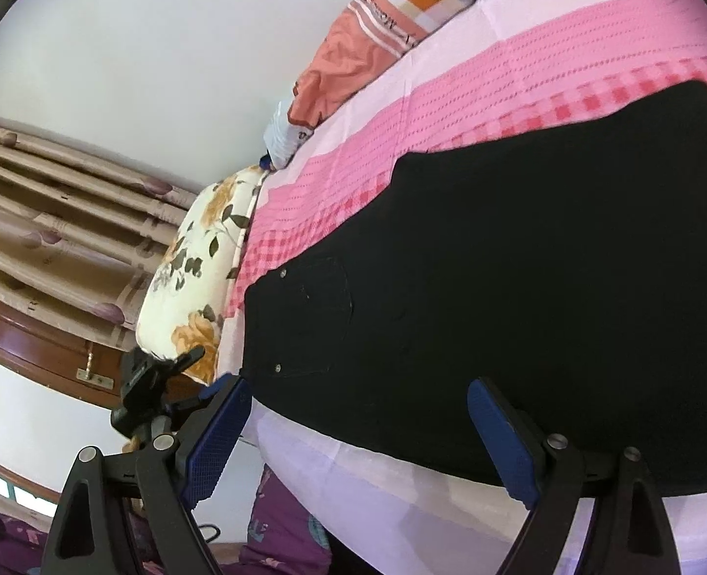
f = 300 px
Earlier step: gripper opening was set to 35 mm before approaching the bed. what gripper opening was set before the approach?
35 mm

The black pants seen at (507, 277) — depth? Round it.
15 centimetres

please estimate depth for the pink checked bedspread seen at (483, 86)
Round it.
22 centimetres

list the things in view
A black garment, a pink and white bedspread, a floral pillow, an orange patterned pillow, curtains, purple fabric and black gripper fingers with blue pads.

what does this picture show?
A gripper's view of a bed where a black garment is spread out flat on a pink and white cover, with pillows and a curtain behind it.

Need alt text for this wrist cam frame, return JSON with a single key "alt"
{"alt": "Gripper with blue finger pads over a bed with a dark garment laid flat on a pink and white bedspread"}

